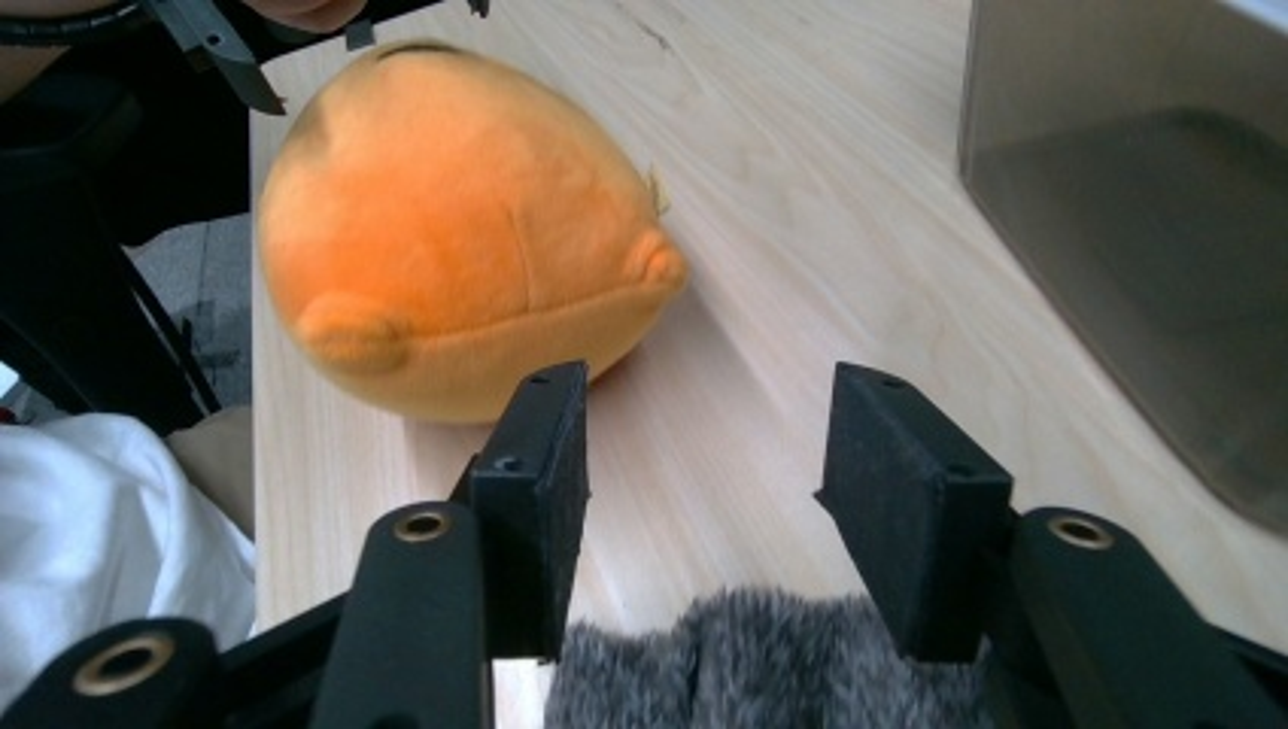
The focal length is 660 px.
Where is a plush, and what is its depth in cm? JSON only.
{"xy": [472, 262], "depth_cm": 17.5}
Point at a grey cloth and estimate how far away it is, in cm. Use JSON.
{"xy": [770, 660], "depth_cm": 15.8}
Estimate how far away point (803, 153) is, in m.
0.320
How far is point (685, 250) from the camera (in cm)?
28.9
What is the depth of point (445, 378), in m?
0.180
